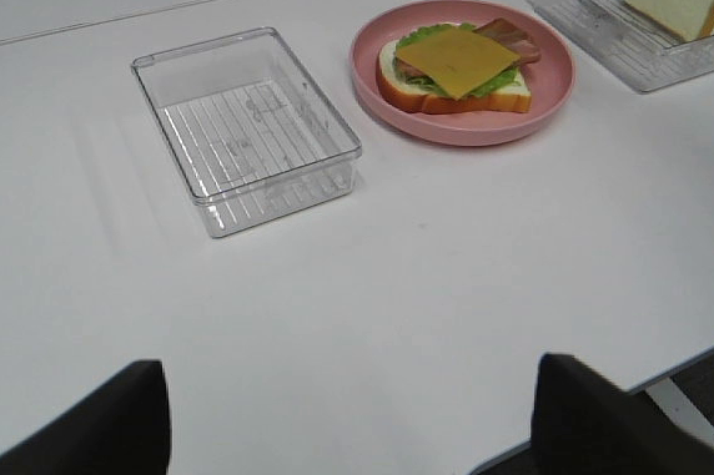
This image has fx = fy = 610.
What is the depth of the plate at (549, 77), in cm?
55.8
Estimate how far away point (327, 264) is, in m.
0.46
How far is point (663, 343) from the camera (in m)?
0.42
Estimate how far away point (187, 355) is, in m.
0.40
